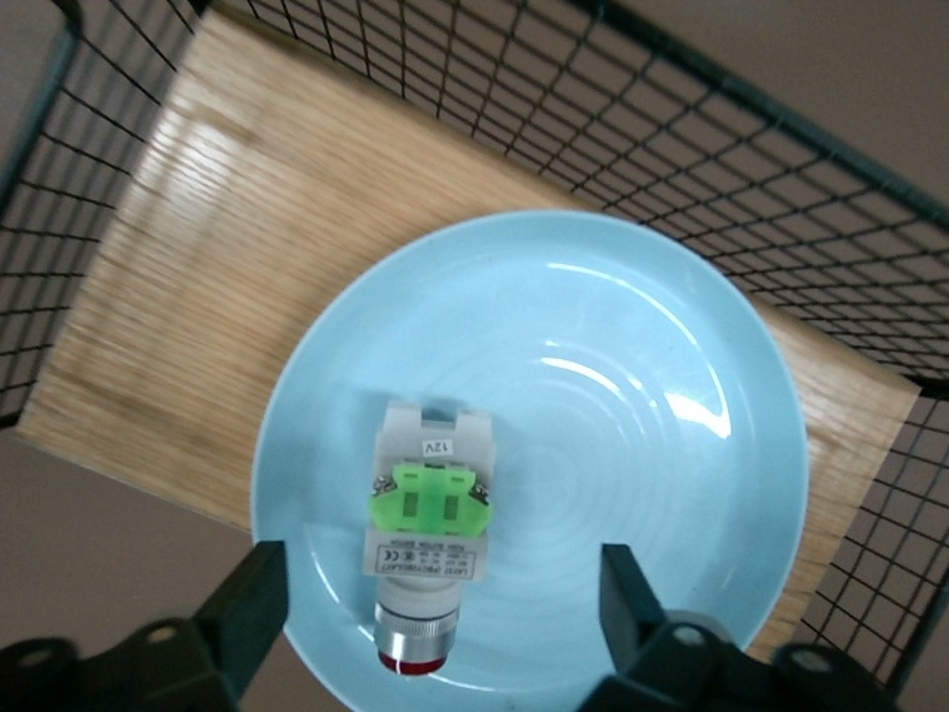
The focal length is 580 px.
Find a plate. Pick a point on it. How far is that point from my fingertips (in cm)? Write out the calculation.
Where the fingertips would meet: pixel (443, 579), depth ≈ 16.4 cm
Plate: pixel (627, 374), depth ≈ 20.3 cm
Forward = object depth − fingertip depth = 20.3 − 16.4 = 3.9 cm
Right of the fingertips ≈ 6.3 cm
Down from the fingertips ≈ -5.8 cm
Straight-line distance = √(forward² + right² + down²) = √(3.9² + 6.3² + (-5.8)²) = 9.4 cm
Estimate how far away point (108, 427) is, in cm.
18.7
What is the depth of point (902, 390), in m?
0.222
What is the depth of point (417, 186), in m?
0.189
